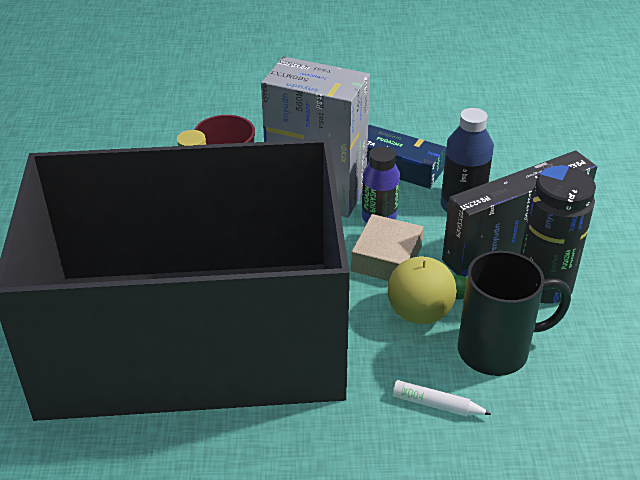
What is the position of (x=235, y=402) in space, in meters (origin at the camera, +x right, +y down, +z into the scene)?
(-0.081, 0.156, 0.879)

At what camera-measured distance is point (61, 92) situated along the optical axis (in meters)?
1.316

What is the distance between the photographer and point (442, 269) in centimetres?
94.1

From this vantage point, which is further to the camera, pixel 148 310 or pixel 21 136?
pixel 21 136

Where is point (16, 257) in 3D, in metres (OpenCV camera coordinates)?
(-0.273, 0.016, 0.824)

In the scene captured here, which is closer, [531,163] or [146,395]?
[146,395]

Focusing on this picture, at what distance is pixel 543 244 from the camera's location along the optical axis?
3.065ft

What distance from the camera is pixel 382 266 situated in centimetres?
100.6

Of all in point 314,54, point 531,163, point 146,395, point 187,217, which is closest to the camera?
point 146,395

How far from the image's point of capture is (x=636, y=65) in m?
1.370

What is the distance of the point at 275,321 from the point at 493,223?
0.992 feet

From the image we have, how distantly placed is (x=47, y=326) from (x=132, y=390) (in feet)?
0.360

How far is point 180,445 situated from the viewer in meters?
0.851

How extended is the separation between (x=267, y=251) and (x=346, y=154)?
0.470 feet

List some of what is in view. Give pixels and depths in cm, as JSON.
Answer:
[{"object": "bottle", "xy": [467, 155], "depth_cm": 104.3}, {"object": "box", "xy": [321, 114], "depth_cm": 101.8}]

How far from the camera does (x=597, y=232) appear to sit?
107.9 cm

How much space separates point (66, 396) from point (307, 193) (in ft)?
1.040

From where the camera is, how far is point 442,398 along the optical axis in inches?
34.31
